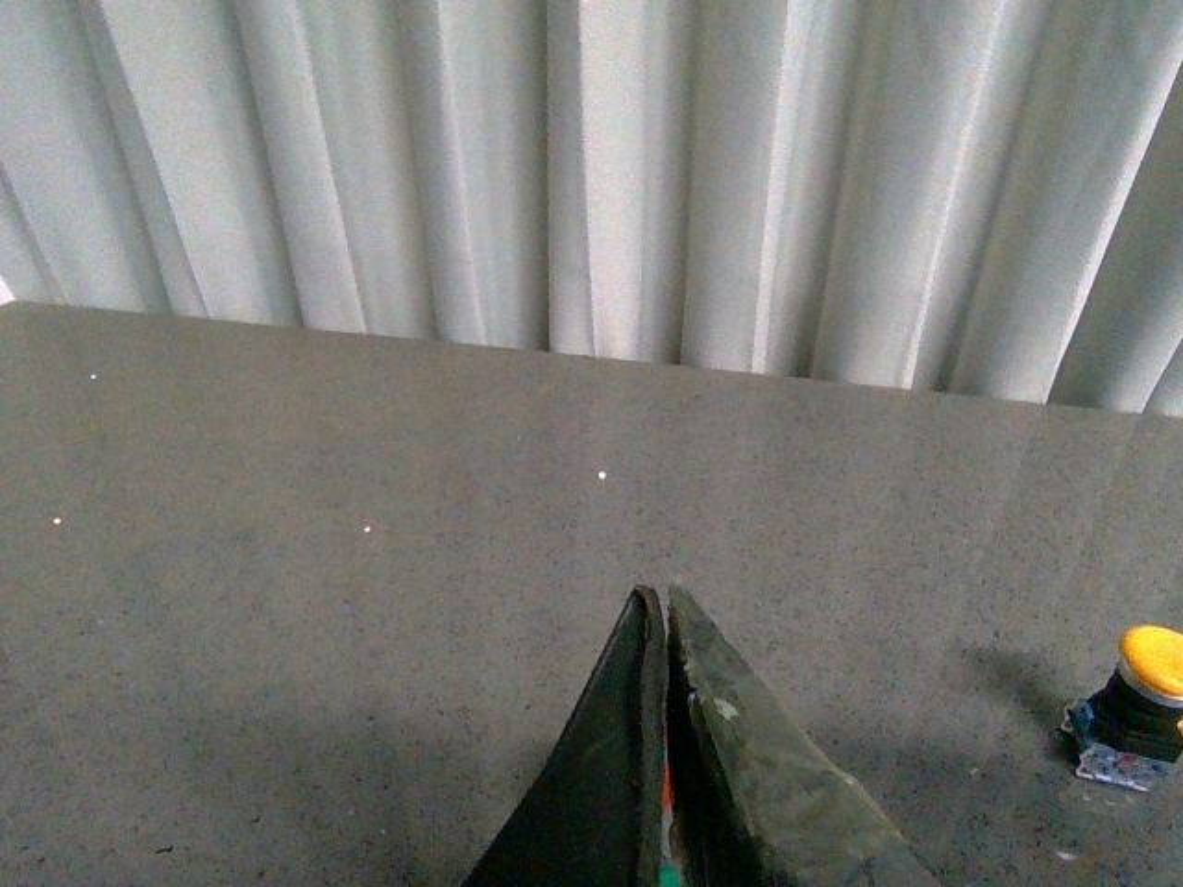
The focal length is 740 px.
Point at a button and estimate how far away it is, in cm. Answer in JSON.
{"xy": [1137, 706], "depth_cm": 31.5}
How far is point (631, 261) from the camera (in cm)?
66.4
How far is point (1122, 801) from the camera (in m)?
0.329
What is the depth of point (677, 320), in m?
0.702
